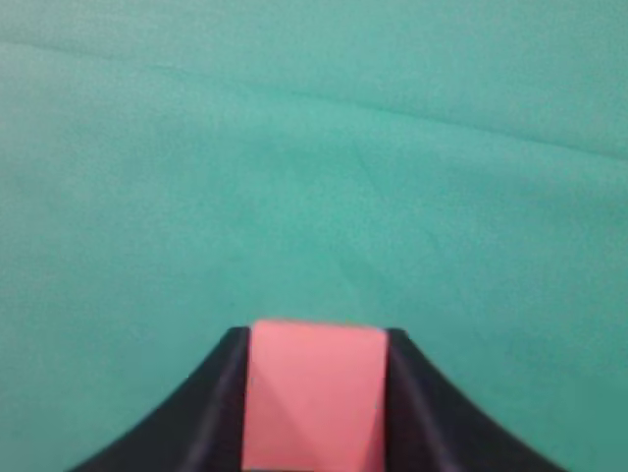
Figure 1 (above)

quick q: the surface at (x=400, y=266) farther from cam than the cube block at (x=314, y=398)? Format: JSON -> {"estimate": true}
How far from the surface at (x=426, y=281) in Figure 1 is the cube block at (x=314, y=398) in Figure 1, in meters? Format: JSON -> {"estimate_m": 0.059}
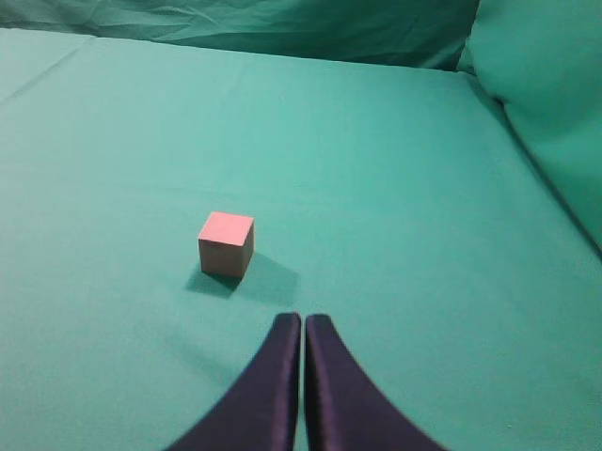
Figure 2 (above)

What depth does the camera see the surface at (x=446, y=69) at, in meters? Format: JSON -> {"estimate_m": 0.690}
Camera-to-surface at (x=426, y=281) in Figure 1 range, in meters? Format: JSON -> {"estimate_m": 0.145}
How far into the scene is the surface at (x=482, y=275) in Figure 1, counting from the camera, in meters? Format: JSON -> {"estimate_m": 0.145}
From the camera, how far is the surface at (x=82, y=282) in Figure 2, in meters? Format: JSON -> {"estimate_m": 0.308}
